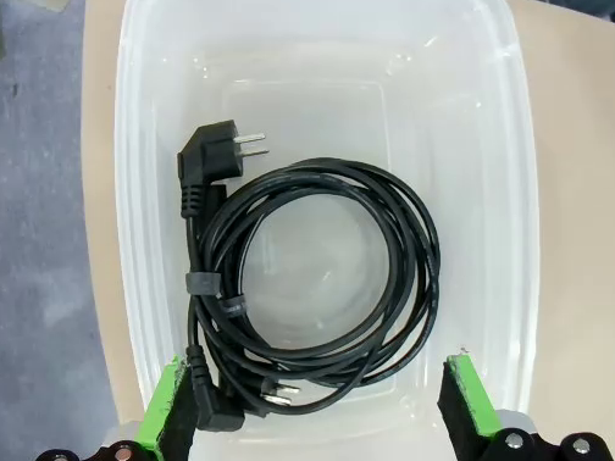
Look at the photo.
Distance of pixel x=76, y=211 relative to the bin seen at x=505, y=198 in millimeters?
It's about 1149 mm.

How far off is the bin seen at x=505, y=198 from whoever took this picture in millimeters?
230 mm, roughly.

Which is the far one, pixel x=159, y=249 or pixel x=394, y=226?
Pixel x=394, y=226 is the farther one.

Taking 40 mm as the threshold, is pixel x=470, y=416 beyond it from the camera?
yes

Say the depth of pixel x=183, y=84. Report lengths in millimeters.
Close to 278 mm.

If I'm looking through this camera, how far away is pixel x=158, y=364 in millimeters?
Roughly 195 mm from the viewpoint.

From where the camera stands, is pixel x=76, y=211 or pixel x=320, y=245 closer?
Should be pixel x=320, y=245.

Measure the straight-line distance from pixel x=183, y=84 to pixel x=320, y=245. Report lengths in millimeters.
My estimate is 147 mm.

